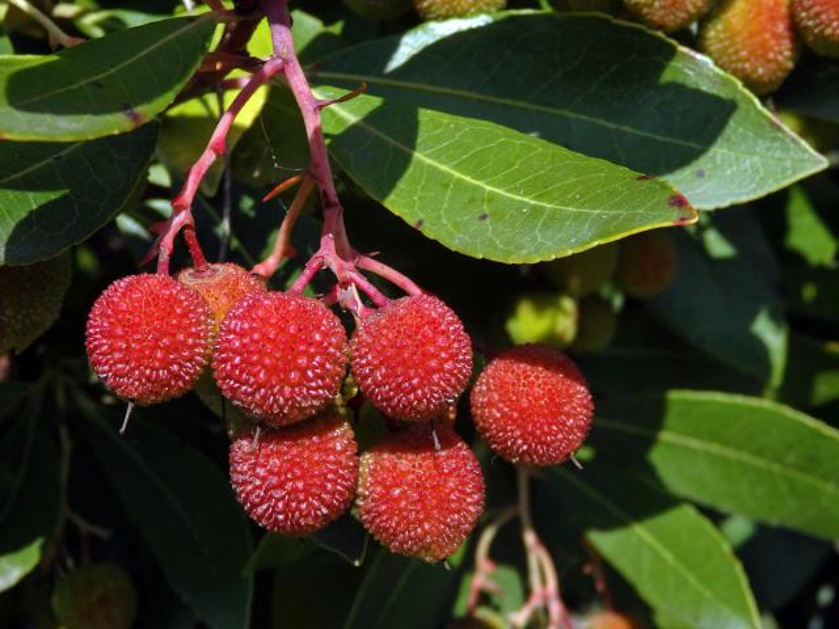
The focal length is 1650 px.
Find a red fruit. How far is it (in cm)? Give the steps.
Position in the image: (420, 492)
Edges: (417, 426), (425, 560)
Apparent size = √((425 - 417)² + (560 - 426)²) = 134 px
True size ≈ 2.0 cm
Depth = focal length · true size / apparent size = 1650 · 2.0 / 134 = 24.6 cm
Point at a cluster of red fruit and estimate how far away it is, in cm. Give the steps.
Position in the image: (311, 405)
Edges: (87, 330), (563, 460)
Apparent size = √((563 - 87)² + (460 - 330)²) = 493 px
True size ≈ 7.3 cm
Depth = focal length · true size / apparent size = 1650 · 7.3 / 493 = 24.4 cm
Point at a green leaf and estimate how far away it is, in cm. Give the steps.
Position in the image: (589, 96)
Edges: (321, 60), (825, 163)
Apparent size = √((825 - 321)² + (163 - 60)²) = 514 px
True size ≈ 9.3 cm
Depth = focal length · true size / apparent size = 1650 · 9.3 / 514 = 29.9 cm
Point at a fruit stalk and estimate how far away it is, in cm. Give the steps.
Position in the image: (199, 173)
Edges: (157, 270), (273, 58)
Apparent size = √((273 - 157)² + (270 - 58)²) = 242 px
True size ≈ 3.7 cm
Depth = focal length · true size / apparent size = 1650 · 3.7 / 242 = 25.2 cm
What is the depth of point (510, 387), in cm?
26.1
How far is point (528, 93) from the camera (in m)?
0.299
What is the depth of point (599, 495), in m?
0.375
